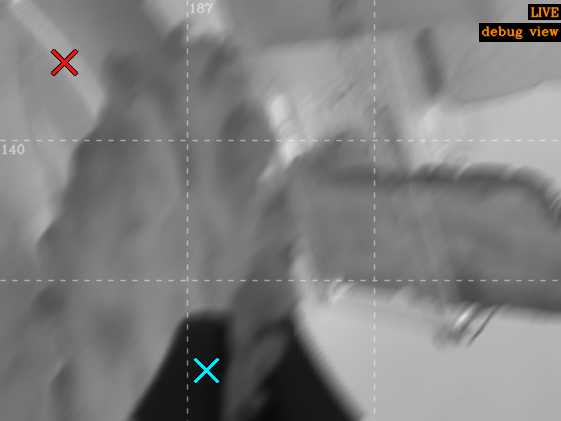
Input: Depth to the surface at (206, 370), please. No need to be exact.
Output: 101 millimetres
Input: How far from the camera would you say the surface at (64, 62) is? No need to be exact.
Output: 205 millimetres
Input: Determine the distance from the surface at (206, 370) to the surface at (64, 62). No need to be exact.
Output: 124 millimetres
